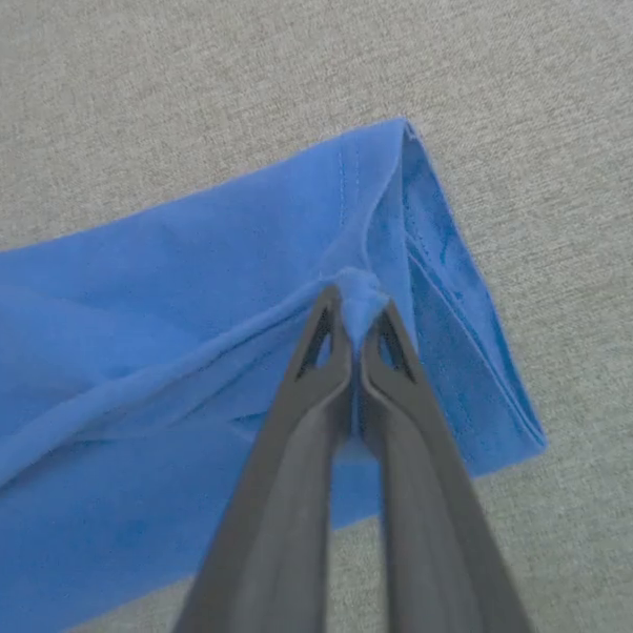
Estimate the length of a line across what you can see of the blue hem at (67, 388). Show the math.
Real size ≈ 11.2 cm
Endpoints: (16, 249), (144, 594)
Size in pixels = √((144 - 16)² + (594 - 249)²) = 368 px
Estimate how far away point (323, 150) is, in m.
0.14
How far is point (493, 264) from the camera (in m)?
0.14
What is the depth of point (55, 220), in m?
0.18
